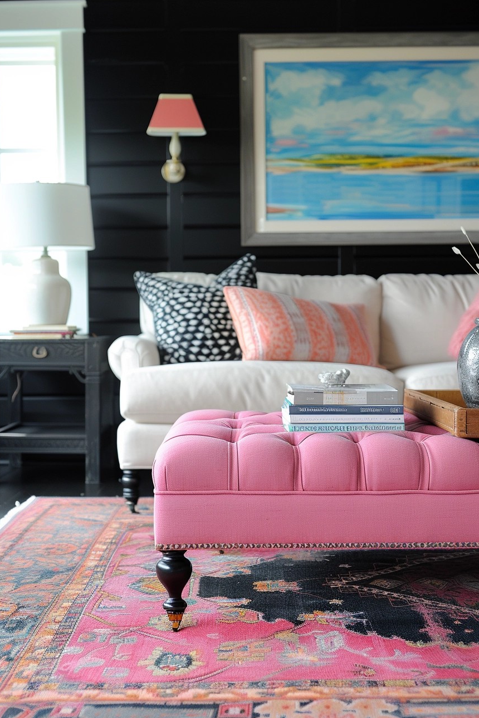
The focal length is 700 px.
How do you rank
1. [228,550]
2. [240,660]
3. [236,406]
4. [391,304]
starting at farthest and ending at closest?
1. [391,304]
2. [236,406]
3. [228,550]
4. [240,660]

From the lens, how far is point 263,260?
12.6 ft

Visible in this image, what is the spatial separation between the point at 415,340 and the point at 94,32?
235cm

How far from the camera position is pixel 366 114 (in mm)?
3771

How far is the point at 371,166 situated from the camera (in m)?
3.78

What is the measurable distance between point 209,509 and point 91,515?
1.17m

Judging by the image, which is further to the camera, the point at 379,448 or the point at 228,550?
the point at 228,550

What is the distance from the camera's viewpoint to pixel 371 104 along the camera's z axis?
3770 millimetres

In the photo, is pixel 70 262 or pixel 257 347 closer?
pixel 257 347

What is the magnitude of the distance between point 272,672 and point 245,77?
10.5ft

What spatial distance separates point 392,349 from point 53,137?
219cm

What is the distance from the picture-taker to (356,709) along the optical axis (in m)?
1.22

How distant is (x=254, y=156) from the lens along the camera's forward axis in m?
3.81

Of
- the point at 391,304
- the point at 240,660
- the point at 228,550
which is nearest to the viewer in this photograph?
the point at 240,660

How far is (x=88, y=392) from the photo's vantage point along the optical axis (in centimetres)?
319

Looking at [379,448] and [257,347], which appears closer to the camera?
[379,448]

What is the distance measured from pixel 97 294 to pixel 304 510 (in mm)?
2541

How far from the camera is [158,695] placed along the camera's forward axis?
4.20ft

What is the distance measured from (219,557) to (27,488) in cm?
135

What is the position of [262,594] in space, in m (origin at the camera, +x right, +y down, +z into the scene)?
(0.06, 0.60, 1.78)

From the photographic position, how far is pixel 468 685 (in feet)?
4.26

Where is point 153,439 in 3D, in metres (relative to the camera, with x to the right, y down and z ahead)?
(-0.32, 0.31, 2.65)

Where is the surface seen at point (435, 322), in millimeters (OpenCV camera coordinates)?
(943, -175, 3387)
